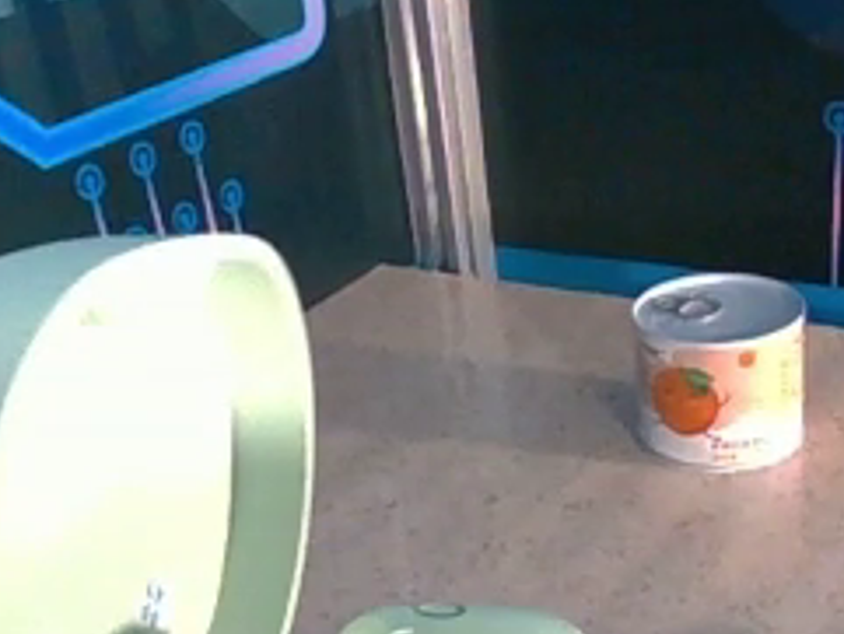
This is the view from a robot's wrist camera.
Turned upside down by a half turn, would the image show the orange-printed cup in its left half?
Yes
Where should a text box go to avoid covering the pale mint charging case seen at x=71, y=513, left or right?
Right
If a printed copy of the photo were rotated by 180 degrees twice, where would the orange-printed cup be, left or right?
Right
